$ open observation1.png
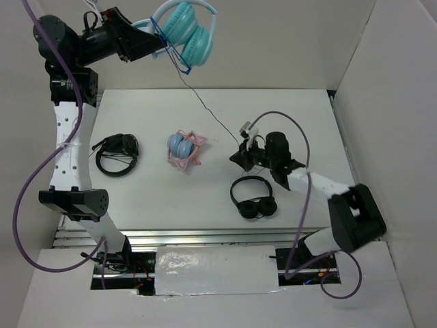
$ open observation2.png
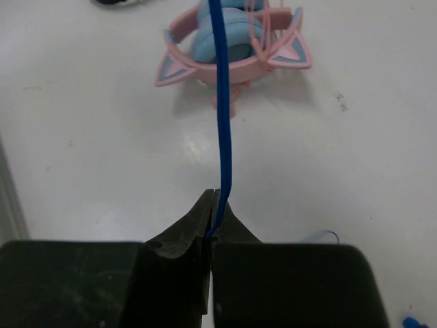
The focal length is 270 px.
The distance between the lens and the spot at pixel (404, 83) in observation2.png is 30.8 cm.
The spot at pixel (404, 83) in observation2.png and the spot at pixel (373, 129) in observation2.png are 7.3 cm apart.
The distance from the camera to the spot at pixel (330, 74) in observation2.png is 32.5 cm.
